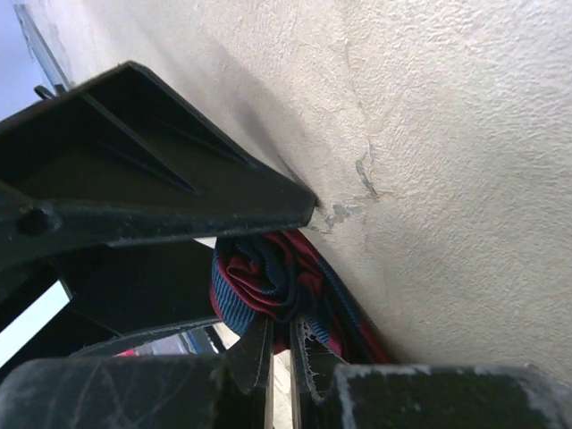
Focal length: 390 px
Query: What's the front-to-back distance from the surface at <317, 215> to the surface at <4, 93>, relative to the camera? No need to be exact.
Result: 57cm
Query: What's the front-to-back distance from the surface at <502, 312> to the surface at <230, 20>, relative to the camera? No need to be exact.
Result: 5cm
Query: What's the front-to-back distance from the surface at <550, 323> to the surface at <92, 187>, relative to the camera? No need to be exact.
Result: 3cm
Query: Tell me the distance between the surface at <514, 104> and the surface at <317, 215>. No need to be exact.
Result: 8cm
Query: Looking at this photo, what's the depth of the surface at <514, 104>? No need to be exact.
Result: 7cm
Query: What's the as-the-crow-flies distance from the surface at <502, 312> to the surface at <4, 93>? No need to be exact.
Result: 87cm
